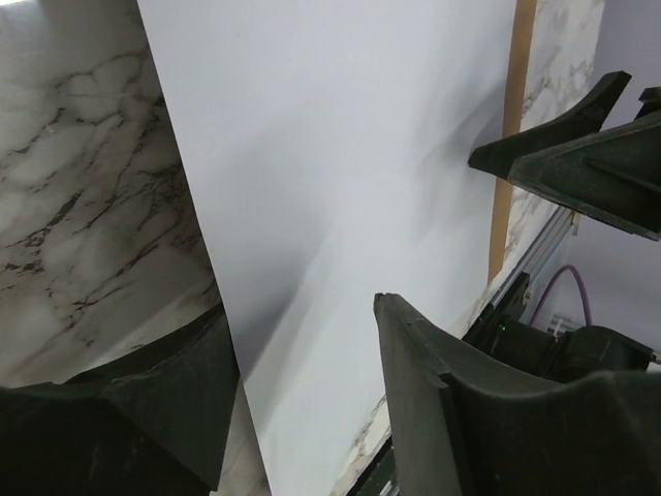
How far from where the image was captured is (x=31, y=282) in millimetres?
117

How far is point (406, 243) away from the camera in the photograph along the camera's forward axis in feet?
0.88

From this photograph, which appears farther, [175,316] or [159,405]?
[175,316]

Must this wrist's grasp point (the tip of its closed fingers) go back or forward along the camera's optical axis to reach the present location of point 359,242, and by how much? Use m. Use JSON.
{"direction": "forward", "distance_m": 0.078}

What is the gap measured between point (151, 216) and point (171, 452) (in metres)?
0.09

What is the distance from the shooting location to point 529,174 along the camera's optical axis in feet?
0.72

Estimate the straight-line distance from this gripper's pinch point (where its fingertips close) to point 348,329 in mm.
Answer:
101

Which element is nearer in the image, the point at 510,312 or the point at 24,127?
the point at 24,127

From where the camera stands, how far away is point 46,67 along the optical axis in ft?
0.34

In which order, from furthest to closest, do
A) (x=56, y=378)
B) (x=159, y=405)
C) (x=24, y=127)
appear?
1. (x=56, y=378)
2. (x=24, y=127)
3. (x=159, y=405)

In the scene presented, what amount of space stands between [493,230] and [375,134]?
0.23 m

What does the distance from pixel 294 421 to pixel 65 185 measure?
173 mm

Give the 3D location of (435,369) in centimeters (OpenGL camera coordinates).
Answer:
(2.1, -2.3, -8.1)

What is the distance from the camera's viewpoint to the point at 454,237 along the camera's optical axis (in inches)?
12.91

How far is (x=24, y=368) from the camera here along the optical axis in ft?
0.40

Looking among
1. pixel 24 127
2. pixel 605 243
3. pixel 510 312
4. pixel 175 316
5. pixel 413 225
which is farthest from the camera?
pixel 605 243

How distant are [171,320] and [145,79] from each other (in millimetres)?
86

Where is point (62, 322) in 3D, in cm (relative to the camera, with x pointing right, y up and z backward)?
(-8.6, -2.2, -12.6)

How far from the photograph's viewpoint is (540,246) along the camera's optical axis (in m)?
0.56

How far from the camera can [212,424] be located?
104mm

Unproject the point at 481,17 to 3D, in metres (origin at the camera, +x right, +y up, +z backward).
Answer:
(0.095, 0.151, -0.256)

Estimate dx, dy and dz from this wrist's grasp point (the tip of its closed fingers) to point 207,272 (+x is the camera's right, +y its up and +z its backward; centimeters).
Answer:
(-4.4, 1.1, -1.3)

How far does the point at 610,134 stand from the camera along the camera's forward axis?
0.21 metres

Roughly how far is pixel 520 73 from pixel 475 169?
9.0 centimetres

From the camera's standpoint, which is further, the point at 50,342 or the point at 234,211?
the point at 234,211

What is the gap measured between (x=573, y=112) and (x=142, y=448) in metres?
0.34

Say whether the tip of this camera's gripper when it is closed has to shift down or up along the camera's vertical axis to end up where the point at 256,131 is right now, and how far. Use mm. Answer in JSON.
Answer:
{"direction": "up", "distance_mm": 64}
